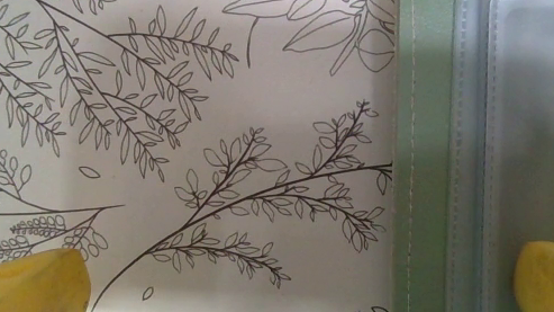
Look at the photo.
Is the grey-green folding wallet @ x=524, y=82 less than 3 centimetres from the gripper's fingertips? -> no
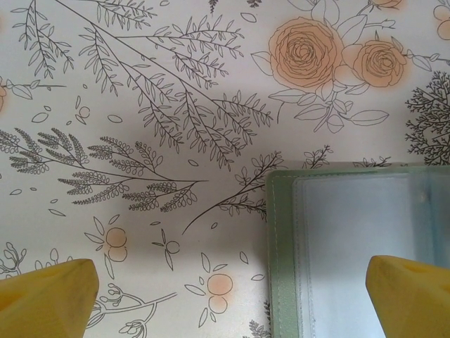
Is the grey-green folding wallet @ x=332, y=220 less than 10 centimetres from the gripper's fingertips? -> yes
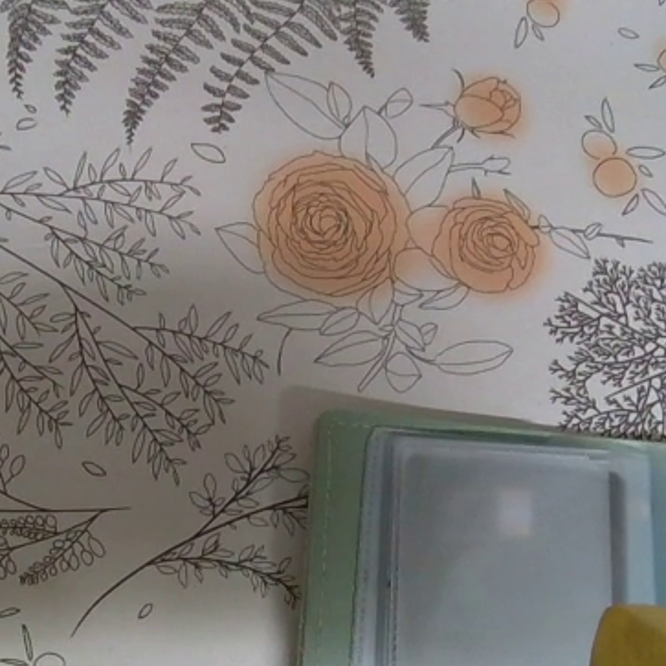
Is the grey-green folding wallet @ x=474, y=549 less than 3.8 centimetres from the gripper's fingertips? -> no
